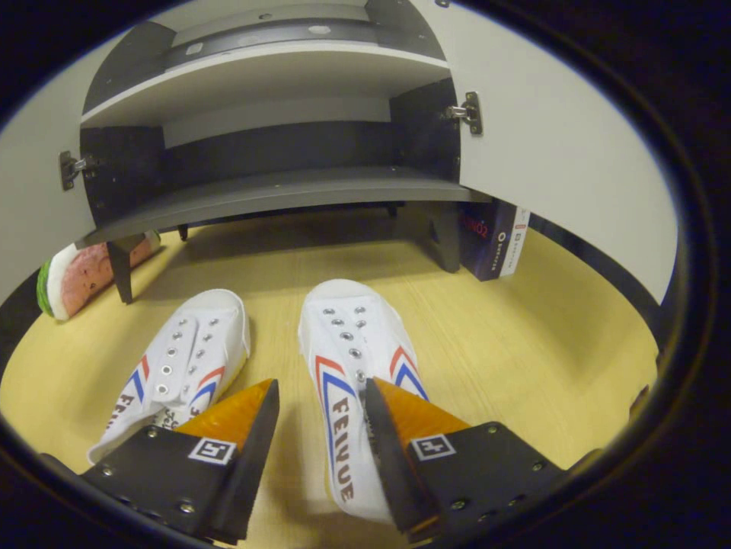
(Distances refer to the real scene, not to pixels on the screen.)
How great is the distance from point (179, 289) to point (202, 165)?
1.052 feet

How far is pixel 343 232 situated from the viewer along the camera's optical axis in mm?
444

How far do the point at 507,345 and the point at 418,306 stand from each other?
118 mm

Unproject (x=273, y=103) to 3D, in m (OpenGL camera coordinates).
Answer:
(-0.165, 0.408, -0.360)

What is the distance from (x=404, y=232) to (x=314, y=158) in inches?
10.10

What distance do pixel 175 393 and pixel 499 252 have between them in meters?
0.394

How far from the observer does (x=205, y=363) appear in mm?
134

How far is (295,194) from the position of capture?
21.5cm

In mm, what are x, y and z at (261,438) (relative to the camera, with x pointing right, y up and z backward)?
(-44, -88, -82)

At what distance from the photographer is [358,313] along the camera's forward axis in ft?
0.648

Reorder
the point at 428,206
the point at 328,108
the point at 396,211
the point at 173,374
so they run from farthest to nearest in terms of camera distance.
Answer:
the point at 396,211, the point at 328,108, the point at 428,206, the point at 173,374

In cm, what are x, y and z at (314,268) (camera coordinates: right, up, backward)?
(-7.0, 0.9, -33.2)

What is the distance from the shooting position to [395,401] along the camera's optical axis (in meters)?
0.111

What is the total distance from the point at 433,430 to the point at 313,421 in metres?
0.109

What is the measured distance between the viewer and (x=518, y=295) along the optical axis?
30.1 centimetres

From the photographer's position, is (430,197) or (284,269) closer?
(430,197)

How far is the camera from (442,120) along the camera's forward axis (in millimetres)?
271

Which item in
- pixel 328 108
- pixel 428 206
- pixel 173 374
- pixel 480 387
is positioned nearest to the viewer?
pixel 173 374

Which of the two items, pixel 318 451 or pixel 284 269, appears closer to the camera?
pixel 318 451

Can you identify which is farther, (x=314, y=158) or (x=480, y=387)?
(x=314, y=158)

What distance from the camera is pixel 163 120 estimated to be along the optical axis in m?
0.272

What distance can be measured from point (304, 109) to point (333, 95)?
0.072 metres

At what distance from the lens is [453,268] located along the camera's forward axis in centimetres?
33.7
